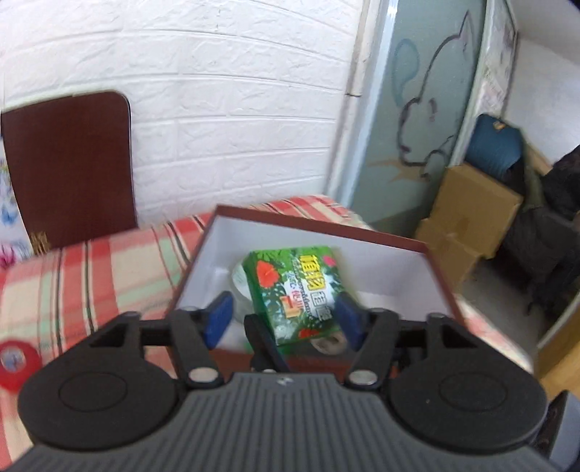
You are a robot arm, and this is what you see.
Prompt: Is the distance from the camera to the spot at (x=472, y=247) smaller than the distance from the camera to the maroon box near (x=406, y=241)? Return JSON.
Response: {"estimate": false}

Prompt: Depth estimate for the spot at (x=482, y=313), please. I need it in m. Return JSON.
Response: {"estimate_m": 1.099}

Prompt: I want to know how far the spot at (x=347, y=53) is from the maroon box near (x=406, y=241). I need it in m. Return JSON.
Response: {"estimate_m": 0.468}

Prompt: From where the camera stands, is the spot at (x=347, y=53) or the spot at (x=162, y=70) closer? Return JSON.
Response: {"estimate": "spot at (x=162, y=70)"}

